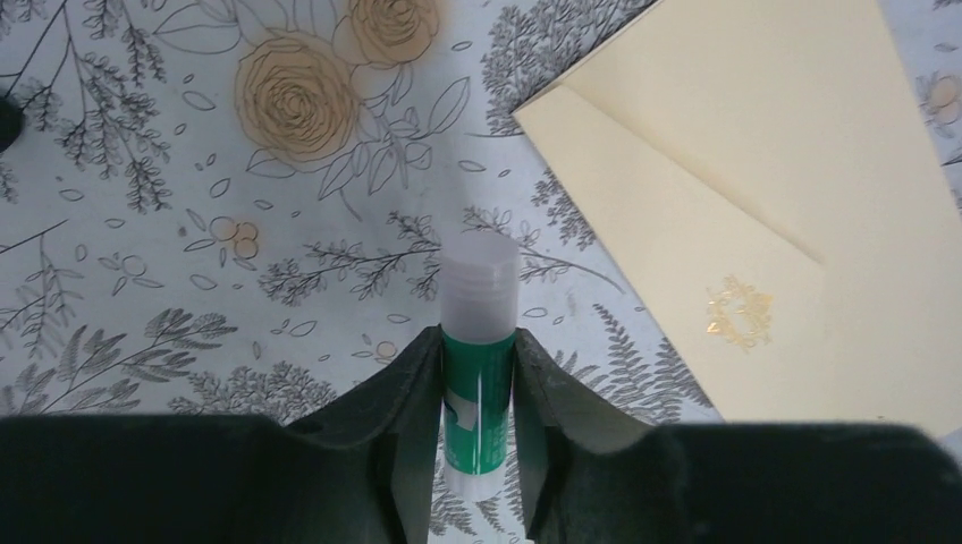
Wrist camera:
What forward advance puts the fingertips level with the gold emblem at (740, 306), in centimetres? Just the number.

2.8

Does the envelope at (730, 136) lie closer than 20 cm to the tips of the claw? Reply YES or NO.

YES

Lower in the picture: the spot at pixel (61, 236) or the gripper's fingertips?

the gripper's fingertips

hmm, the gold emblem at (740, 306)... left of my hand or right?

right

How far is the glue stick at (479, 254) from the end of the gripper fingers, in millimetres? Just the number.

43

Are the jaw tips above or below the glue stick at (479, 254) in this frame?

below

